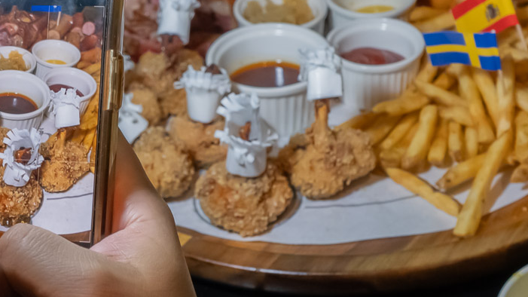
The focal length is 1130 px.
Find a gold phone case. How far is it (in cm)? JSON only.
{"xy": [105, 114], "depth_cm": 44.3}
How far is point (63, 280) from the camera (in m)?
0.403
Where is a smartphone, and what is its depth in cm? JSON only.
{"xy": [18, 116], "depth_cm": 44.1}
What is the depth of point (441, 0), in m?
0.759
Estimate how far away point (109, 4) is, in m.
0.447
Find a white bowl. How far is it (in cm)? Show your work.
Location: (270, 49)
Edge pixels: (244, 27), (305, 127)
Size in pixels = √((305 − 244)² + (127 − 27)²) = 117 px
True size ≈ 7.4 cm
Distance = focal length × true size / size in pixels = 1130 × 7.4 / 117 = 71.5 cm
